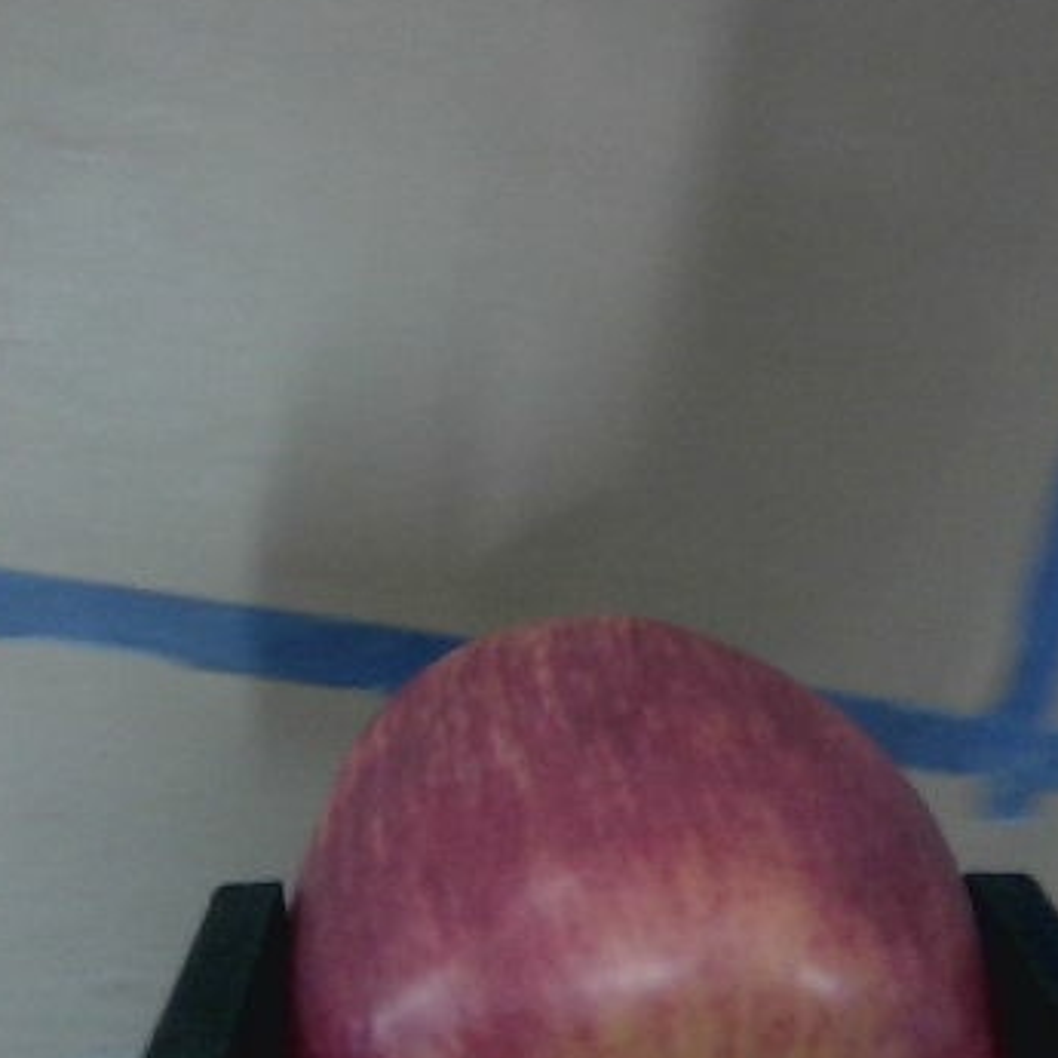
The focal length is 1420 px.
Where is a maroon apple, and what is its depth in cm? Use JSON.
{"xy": [627, 903], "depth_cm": 12.3}
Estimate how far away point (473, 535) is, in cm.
21.1
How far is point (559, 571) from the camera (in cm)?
21.4
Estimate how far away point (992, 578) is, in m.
0.224
